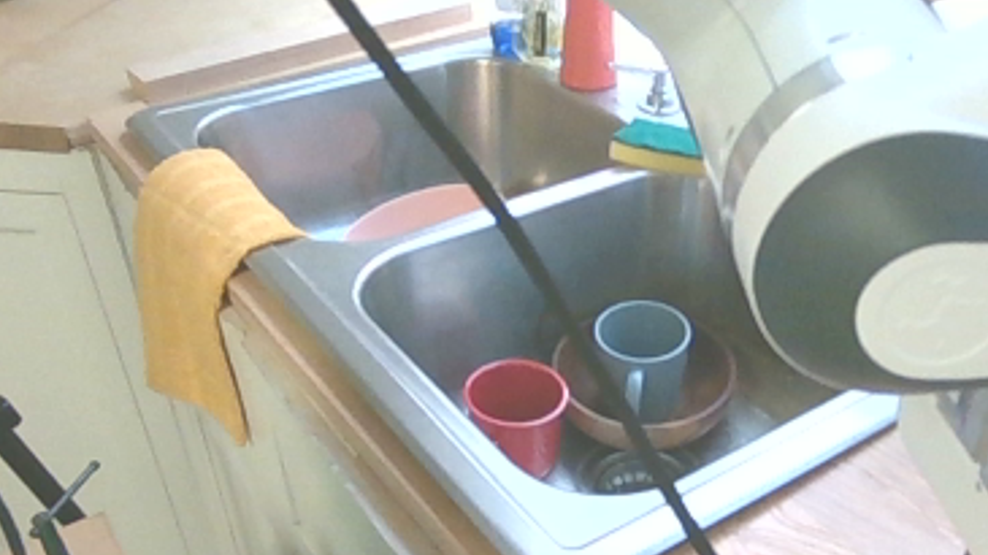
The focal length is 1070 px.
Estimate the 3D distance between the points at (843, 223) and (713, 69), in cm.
11.5
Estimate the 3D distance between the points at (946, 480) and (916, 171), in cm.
22.6
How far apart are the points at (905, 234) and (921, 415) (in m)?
0.225
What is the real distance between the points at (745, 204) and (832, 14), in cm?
7.7
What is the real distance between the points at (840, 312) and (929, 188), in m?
0.041
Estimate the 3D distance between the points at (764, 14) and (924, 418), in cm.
20.8
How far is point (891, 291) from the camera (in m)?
0.287
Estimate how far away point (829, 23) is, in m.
0.342
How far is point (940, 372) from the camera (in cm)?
30.3
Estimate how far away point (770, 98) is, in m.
0.331
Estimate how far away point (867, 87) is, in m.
0.302
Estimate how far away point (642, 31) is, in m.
0.374
